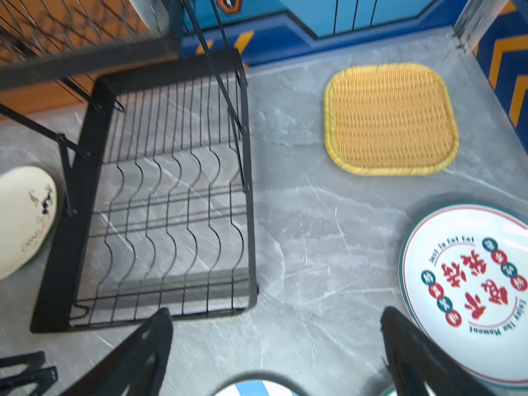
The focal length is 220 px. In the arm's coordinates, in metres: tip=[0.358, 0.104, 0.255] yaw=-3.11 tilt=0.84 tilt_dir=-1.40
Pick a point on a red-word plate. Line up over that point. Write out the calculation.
Red-word plate: at (492, 291)
Going straight down, the gripper lands at: (303, 296)
Error right in the picture: about 0.245 m
Error up in the picture: about 0.010 m
Picture right, in the arm's axes = (cos(yaw), sin(yaw)) = (cos(-3.11), sin(-3.11)) = (-1.000, -0.032)
Picture up, in the arm's axes = (-sin(yaw), cos(yaw)) = (0.032, -1.000)
Move = error right * picture right + error up * picture up = 0.245 * (-1.000, -0.032) + 0.010 * (0.032, -1.000) = (-0.245, -0.018) m
Target = tip + move = (0.358, 0.104) + (-0.245, -0.018) = (0.113, 0.086) m
Distance to move = sqrt((-0.245)^2 + (-0.018)^2) = 0.246 m
Lined up to begin with (within 0.02 m)? 0.246 >= 0.02, so no
